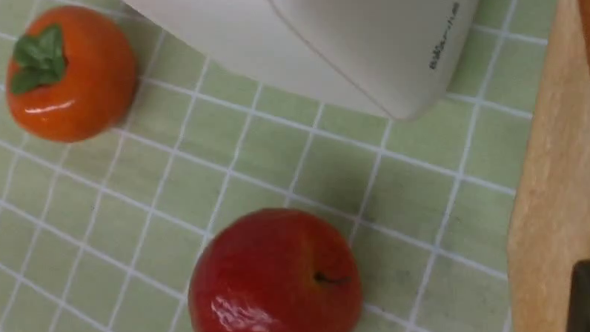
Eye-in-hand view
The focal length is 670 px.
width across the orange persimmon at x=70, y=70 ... 8.1 cm.
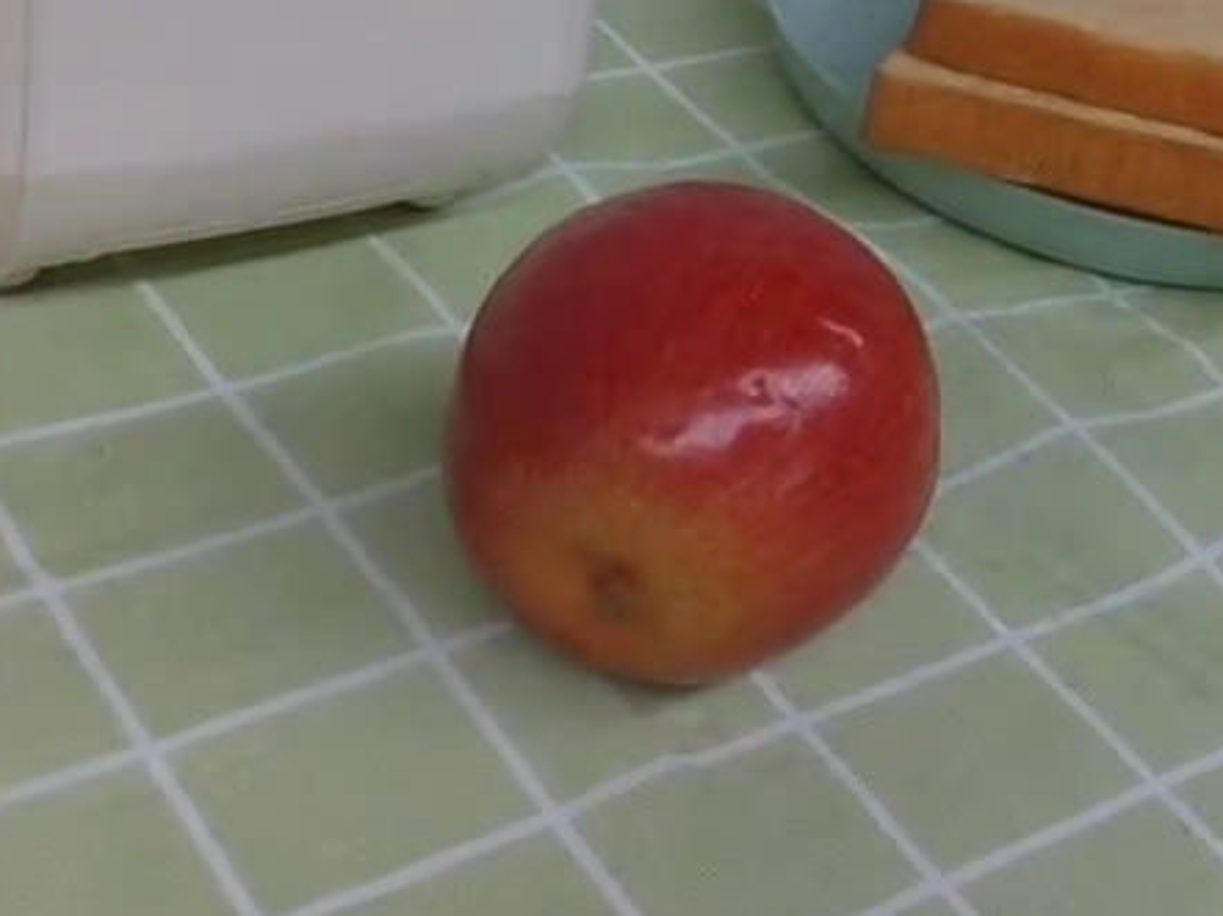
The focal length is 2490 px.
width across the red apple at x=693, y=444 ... 8.1 cm.
